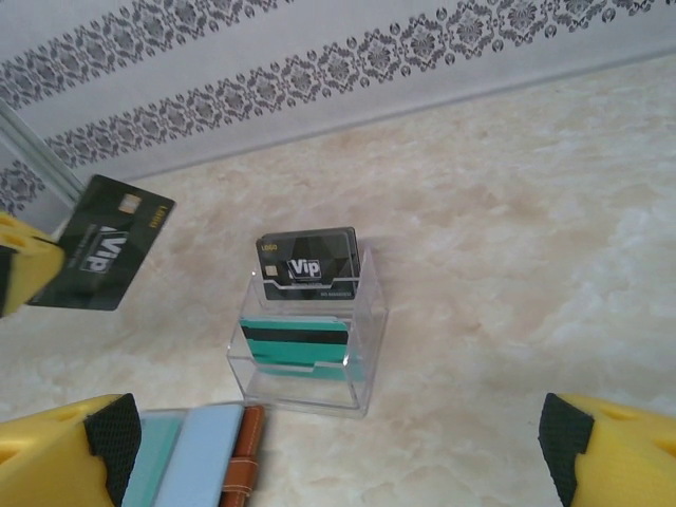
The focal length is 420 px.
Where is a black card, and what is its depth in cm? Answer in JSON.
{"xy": [118, 219], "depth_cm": 23.3}
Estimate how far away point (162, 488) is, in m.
0.297
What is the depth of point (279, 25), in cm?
55.3
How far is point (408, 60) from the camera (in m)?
0.552
